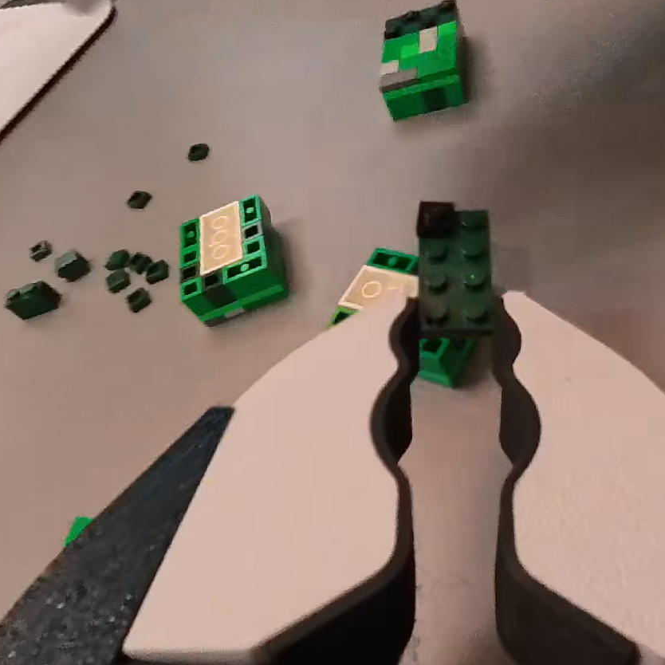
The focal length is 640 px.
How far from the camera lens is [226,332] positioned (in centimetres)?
23.7

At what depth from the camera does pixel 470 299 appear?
133 mm

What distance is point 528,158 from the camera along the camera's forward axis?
0.735 feet

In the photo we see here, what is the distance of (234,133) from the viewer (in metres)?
0.313

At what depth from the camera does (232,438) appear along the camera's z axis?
93 mm

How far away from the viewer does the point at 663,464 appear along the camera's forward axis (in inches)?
3.07

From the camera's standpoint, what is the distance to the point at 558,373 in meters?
0.097

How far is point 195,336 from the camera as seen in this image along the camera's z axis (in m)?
0.242
